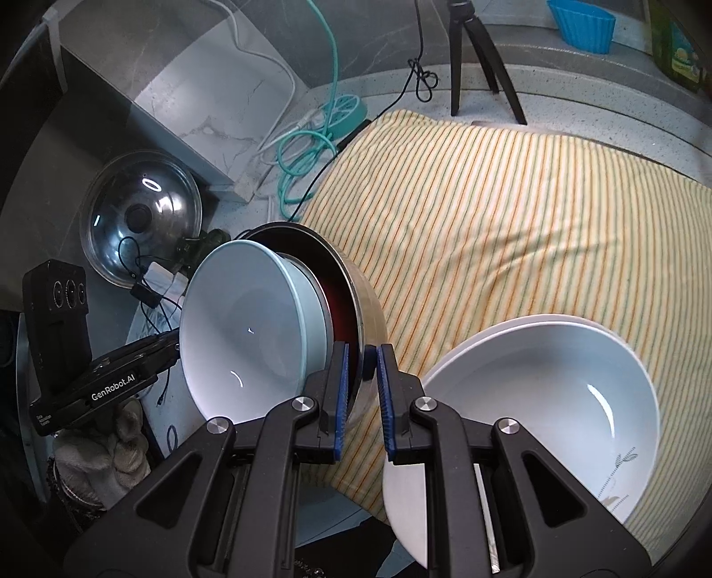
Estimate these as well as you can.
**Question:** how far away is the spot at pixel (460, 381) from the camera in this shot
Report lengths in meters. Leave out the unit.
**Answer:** 0.153

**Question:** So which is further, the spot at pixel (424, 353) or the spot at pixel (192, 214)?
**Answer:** spot at pixel (192, 214)

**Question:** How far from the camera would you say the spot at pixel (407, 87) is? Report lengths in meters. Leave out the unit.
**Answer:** 0.407

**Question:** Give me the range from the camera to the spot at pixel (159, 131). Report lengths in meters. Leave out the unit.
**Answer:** 0.344

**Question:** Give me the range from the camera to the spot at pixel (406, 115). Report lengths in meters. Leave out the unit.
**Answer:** 0.347

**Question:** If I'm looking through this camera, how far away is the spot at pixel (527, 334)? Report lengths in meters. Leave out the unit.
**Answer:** 0.133

